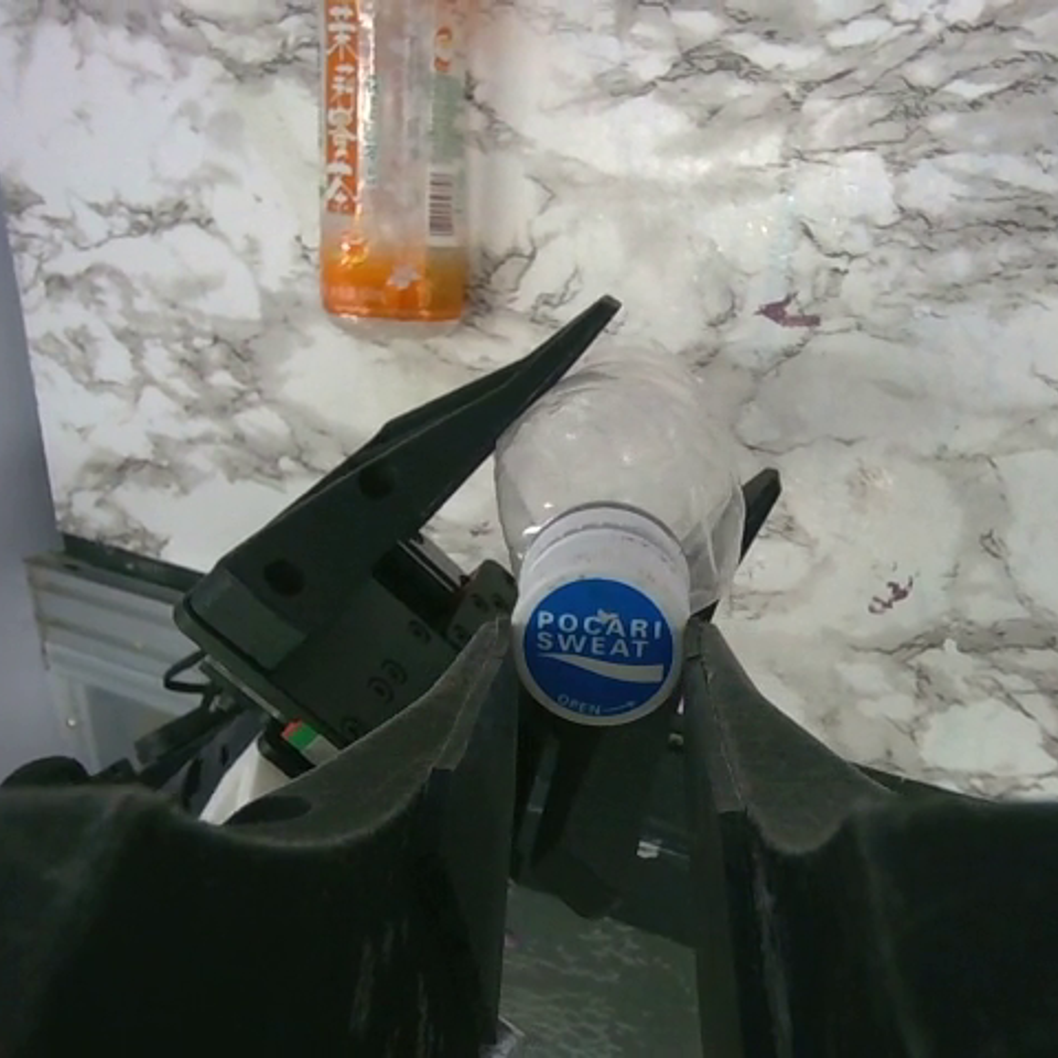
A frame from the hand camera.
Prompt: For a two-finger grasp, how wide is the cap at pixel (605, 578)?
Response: 2.7 centimetres

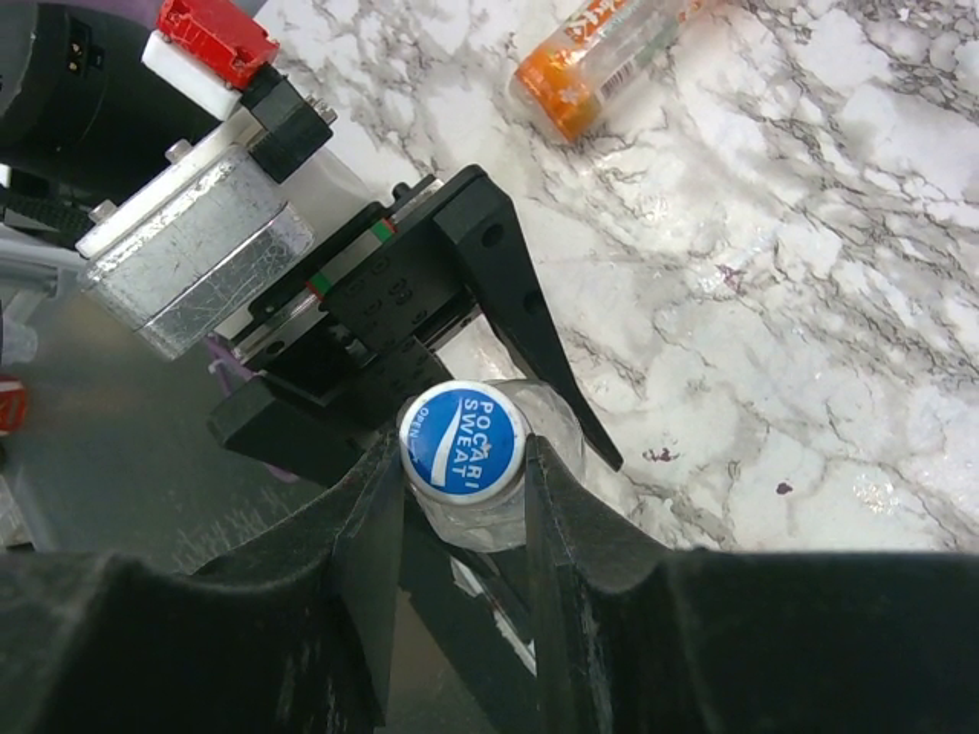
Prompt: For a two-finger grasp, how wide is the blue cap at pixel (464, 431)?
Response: 2.8 centimetres

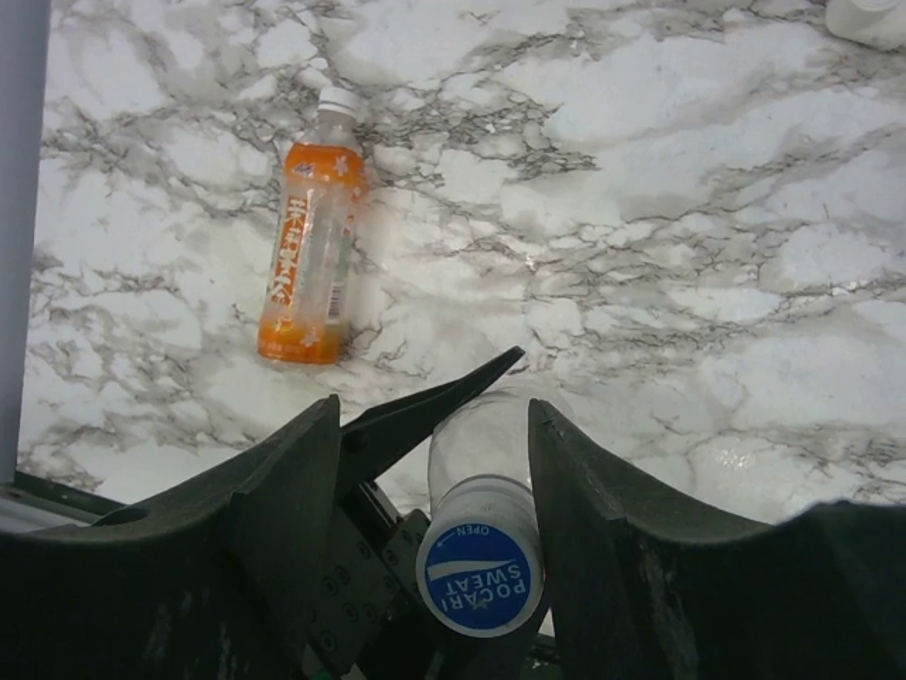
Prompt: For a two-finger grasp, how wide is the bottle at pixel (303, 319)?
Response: 5.4 centimetres

